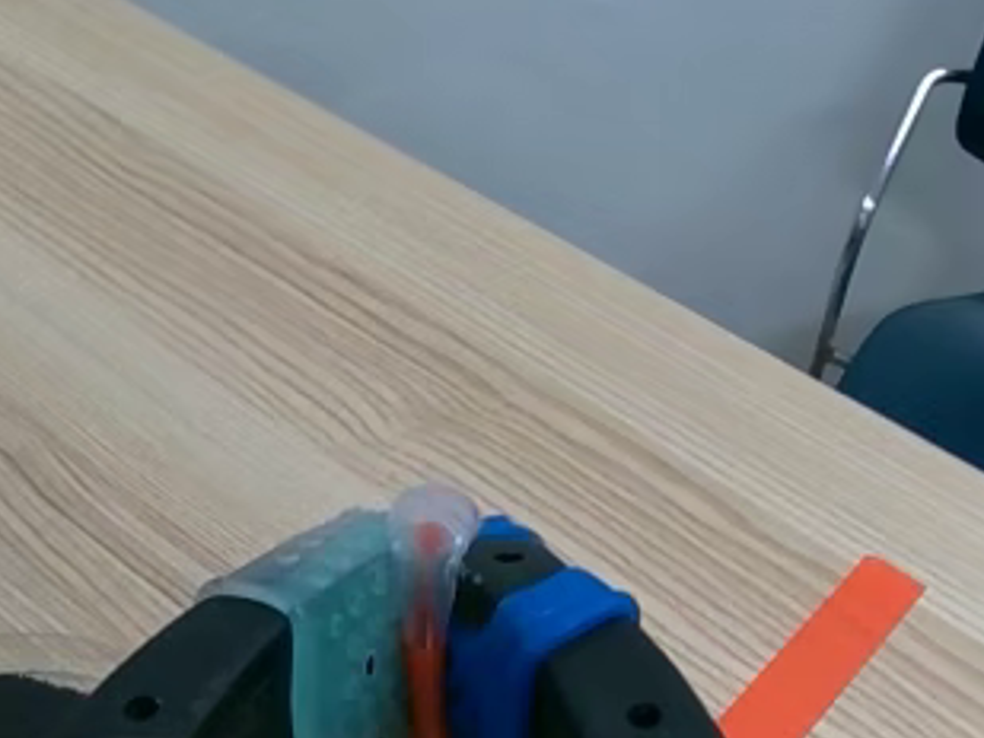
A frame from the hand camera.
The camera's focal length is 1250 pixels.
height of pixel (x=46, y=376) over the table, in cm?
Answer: 0.0
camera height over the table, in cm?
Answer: 25.5
